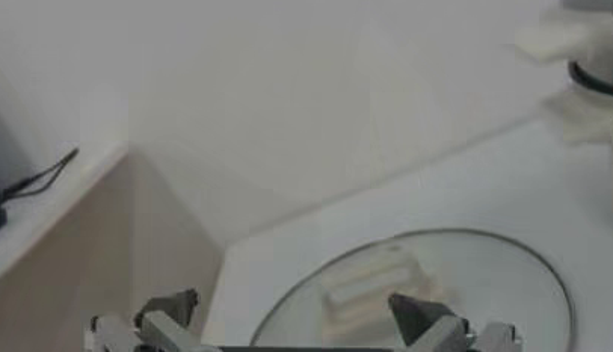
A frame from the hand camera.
[request] depth check: the spot at column 541, row 275 vs the spot at column 502, row 53, which is farther
Use a full sentence.
[reply] For the spot at column 541, row 275 versus the spot at column 502, row 53, the deeper object is the spot at column 502, row 53.
[request] Find the distance between the spot at column 397, row 98 and the camera. (in inches) Use a full sentence.
[reply] Relative to the camera, the spot at column 397, row 98 sits at a depth of 26.1 inches.
[request] For the spot at column 547, row 240 and the spot at column 485, row 37, whose distance to the camera is larger? Use a full sentence.
[reply] When the spot at column 547, row 240 and the spot at column 485, row 37 are compared by camera distance, the farther is the spot at column 485, row 37.
[request] Between the spot at column 47, row 253 and the spot at column 547, row 240, how far is it (inches)? Use a full sentence.
[reply] The Euclidean distance from the spot at column 547, row 240 to the spot at column 47, row 253 measures 26.8 inches.
[request] What's the camera depth reading for the spot at column 47, row 253 (inches)? Use a full sentence.
[reply] The camera is separated from the spot at column 47, row 253 by 29.2 inches.
[request] Estimate the distance between the camera and the spot at column 604, row 114. (in inches) Use a full sentence.
[reply] The distance from the camera to the spot at column 604, row 114 is 12.8 inches.
[request] In three-dimensional space, how far apart are the spot at column 604, row 114 and the spot at column 485, row 37 (inches)? Use a full sentence.
[reply] Measured in 3D, the distance from the spot at column 604, row 114 to the spot at column 485, row 37 is 13.2 inches.
